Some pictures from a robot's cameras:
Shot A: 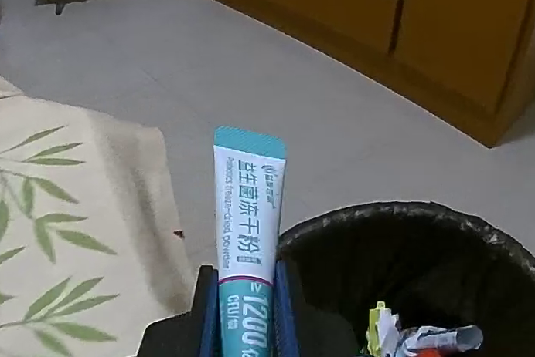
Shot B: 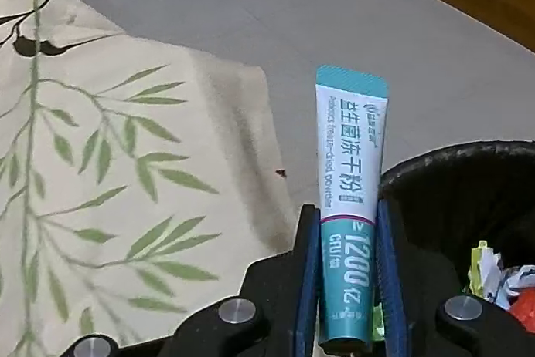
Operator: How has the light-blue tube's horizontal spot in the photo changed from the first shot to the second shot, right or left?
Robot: right
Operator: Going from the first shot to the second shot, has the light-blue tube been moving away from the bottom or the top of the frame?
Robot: the bottom
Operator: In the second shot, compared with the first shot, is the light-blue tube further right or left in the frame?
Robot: right
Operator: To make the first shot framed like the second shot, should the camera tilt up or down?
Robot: down
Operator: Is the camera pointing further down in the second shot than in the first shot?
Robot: yes
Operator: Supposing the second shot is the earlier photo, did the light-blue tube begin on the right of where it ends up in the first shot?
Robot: yes
